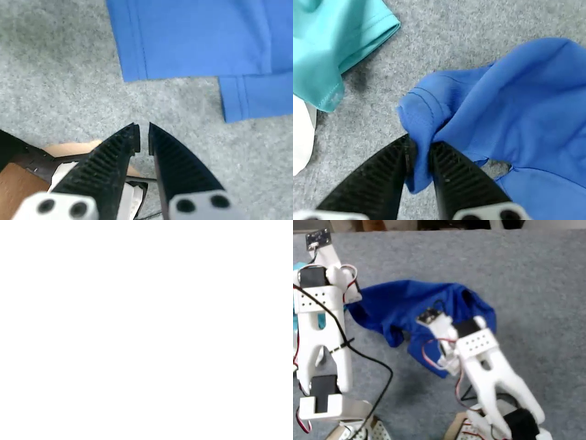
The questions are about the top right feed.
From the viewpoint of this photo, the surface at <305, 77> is 18.8 cm away.
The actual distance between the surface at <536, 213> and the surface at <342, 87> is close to 21.2 cm.
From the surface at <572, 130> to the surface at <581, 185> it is 5.4 cm.
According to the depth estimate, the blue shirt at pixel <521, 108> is 21.8 cm from the camera.
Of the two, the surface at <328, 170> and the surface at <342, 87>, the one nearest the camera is the surface at <342, 87>.
